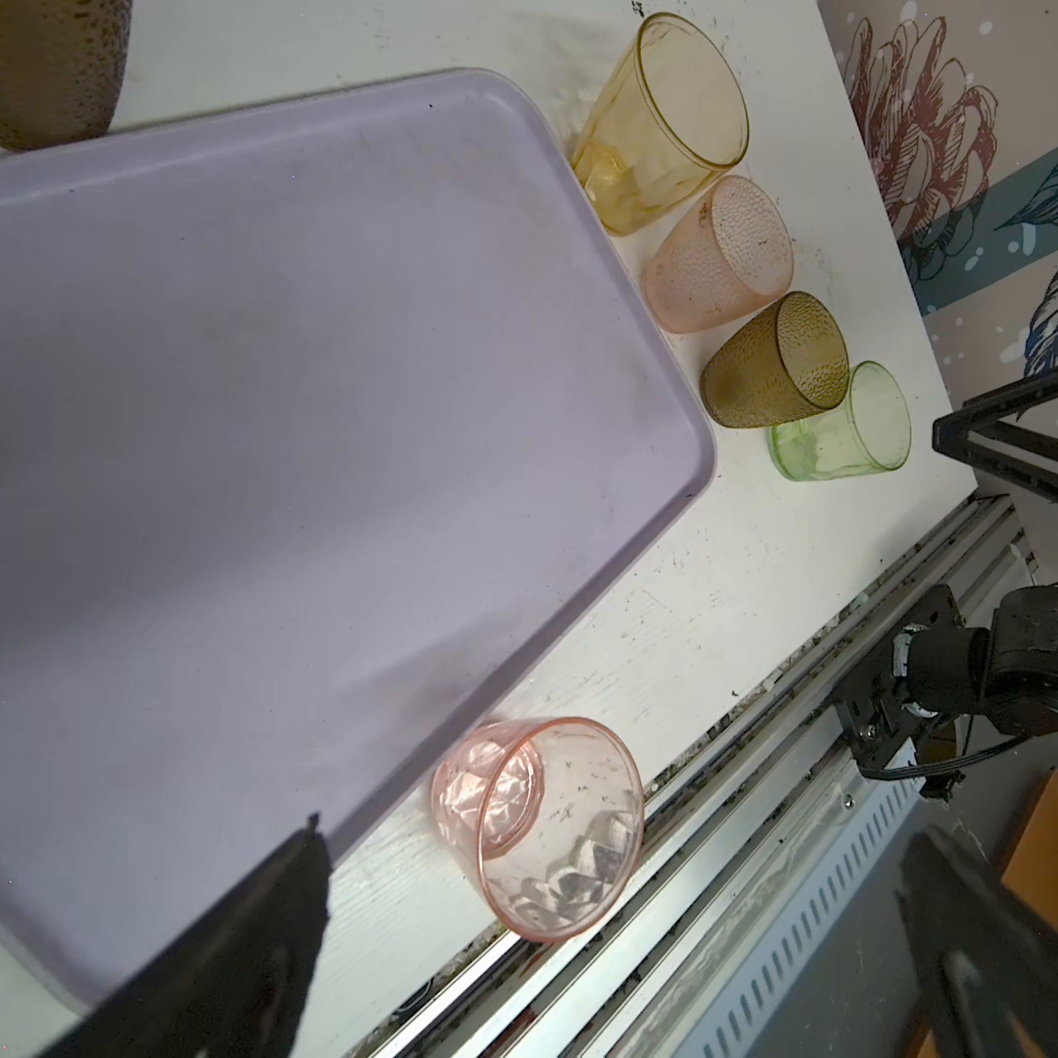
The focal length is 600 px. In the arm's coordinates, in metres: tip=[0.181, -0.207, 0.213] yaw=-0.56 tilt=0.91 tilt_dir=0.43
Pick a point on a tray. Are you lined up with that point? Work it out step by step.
Tray: at (349, 435)
Going straight down, the gripper lands at: (335, 748)
Offset right in the image ≈ -0.008 m, ignoring height (the point only appears right of the landing spot because of the viewpoint)
Offset up in the image ≈ 0.130 m
Image right, in the arm's axes = (cos(yaw), sin(yaw)) = (cos(-0.56), sin(-0.56)) = (0.847, -0.531)
Image up, in the arm's axes = (-sin(yaw), cos(yaw)) = (0.531, 0.847)
Move = offset right × image right + offset up × image up = -0.008 × (0.847, -0.531) + 0.130 × (0.531, 0.847) = (0.062, 0.114) m
New position = tip + move = (0.181, -0.207) + (0.062, 0.114) = (0.243, -0.093) m
Distance to move = √(0.062² + 0.114²) = 0.130 m
Lined up (within 0.02 m)? 0.130 ≥ 0.02, so no
